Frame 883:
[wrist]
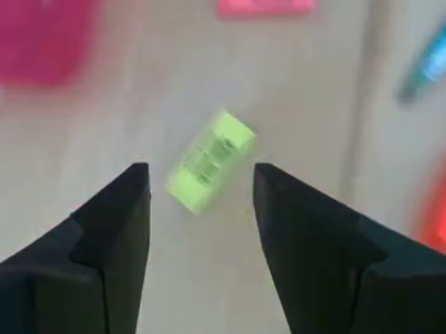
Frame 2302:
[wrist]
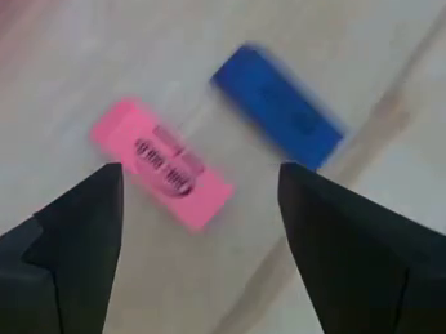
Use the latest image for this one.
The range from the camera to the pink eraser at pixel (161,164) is 14.1 centimetres.
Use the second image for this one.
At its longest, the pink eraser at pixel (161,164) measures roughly 5.1 centimetres.
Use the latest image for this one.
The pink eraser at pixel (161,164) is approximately 1.9 centimetres in width.
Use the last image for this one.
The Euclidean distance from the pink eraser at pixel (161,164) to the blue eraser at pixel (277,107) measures 4.6 centimetres.
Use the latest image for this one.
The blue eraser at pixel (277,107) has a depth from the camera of 14.9 centimetres.
